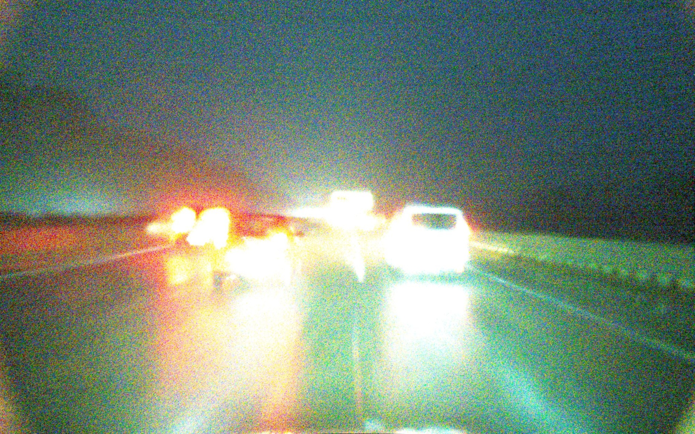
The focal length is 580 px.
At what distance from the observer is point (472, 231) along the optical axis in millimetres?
13376

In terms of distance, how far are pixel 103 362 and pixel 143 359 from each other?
0.40 meters

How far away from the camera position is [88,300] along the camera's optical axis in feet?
33.3

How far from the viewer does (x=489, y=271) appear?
13179mm

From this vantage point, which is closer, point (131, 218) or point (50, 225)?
point (50, 225)

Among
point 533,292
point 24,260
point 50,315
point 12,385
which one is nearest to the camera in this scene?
point 12,385

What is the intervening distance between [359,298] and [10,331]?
5798 millimetres

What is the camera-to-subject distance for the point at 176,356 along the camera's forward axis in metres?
6.39

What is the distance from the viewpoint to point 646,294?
1412 centimetres

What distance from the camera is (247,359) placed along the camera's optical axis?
622 cm

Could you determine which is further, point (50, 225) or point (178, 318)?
point (50, 225)

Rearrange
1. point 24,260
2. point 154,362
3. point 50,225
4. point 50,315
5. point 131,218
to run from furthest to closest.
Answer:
point 131,218
point 50,225
point 24,260
point 50,315
point 154,362

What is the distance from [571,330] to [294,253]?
16.1ft

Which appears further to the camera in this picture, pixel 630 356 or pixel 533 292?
pixel 533 292

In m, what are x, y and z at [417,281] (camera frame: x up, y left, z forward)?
(-1.48, -1.46, 13.24)

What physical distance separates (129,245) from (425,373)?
1900 cm

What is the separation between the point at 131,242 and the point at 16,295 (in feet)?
41.3

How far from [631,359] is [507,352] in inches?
55.8

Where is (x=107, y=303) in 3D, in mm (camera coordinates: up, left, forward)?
(-1415, 4029, 9581)

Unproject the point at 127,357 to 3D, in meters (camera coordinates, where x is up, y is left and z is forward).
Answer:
(-1.47, 2.41, 6.25)

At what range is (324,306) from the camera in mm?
10129

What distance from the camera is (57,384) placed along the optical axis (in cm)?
526

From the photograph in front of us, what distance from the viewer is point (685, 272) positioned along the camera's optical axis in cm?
1303
